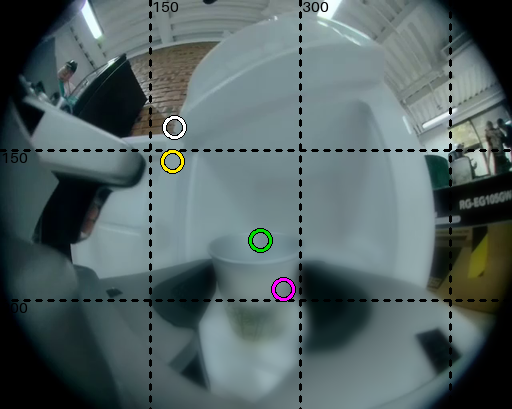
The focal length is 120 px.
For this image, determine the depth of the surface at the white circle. The camera is 0.557 m from the surface at the white circle.
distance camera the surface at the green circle It's 0.085 m away.
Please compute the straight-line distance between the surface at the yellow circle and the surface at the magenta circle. They're about 0.214 m apart.
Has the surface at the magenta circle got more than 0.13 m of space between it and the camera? no
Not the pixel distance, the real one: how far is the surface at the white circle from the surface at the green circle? My estimate is 0.823 m.
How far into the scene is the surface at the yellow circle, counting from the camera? About 0.162 m.
